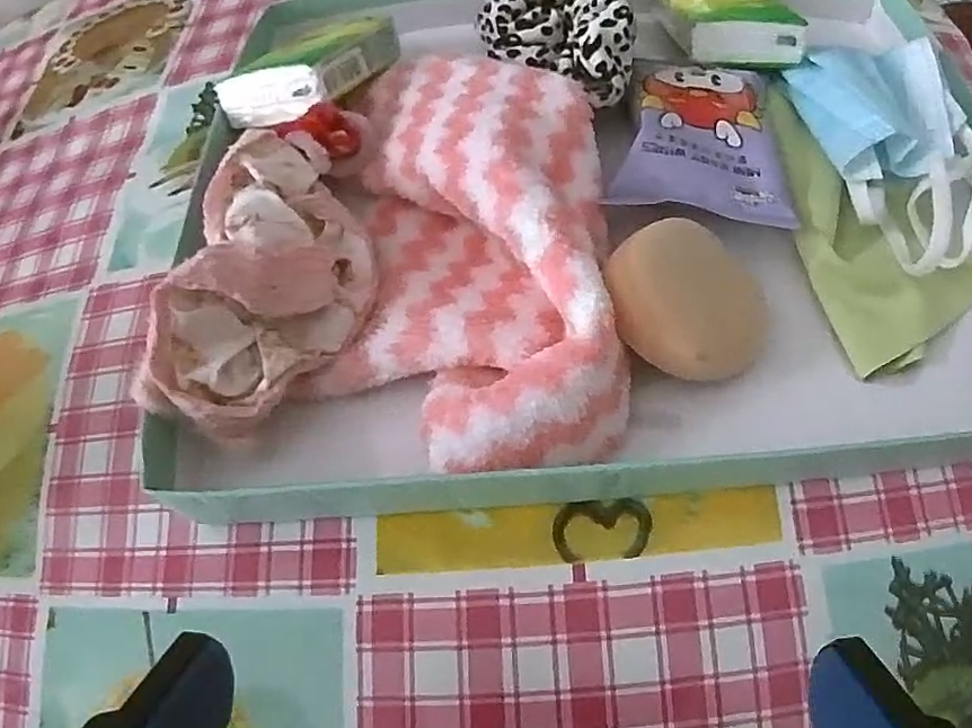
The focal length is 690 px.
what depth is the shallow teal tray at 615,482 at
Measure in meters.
I'd estimate 0.170 m.
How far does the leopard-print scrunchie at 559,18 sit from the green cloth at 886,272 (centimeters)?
~15.2 cm
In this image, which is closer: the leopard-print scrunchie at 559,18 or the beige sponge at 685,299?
Closer: the beige sponge
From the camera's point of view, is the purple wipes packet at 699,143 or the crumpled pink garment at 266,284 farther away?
My answer is the purple wipes packet.
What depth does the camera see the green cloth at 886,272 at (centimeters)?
It's roughly 19.5 cm from the lens.
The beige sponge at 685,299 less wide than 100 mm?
yes
